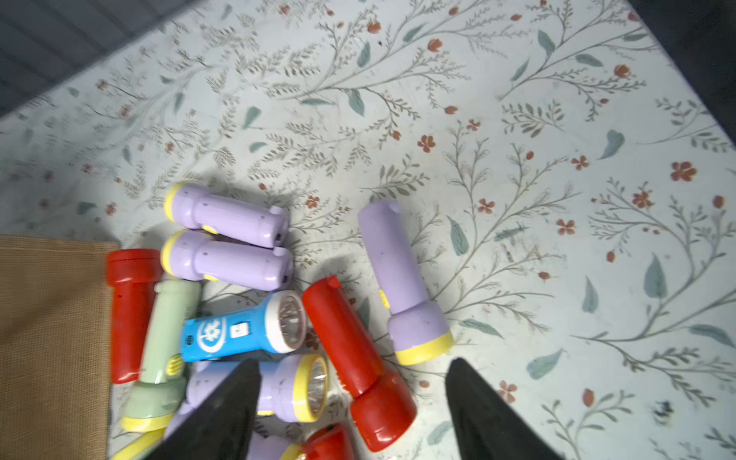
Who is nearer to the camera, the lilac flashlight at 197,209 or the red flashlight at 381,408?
red flashlight
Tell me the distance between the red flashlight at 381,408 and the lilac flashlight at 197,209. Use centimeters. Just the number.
23.5
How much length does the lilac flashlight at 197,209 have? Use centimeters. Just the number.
12.5
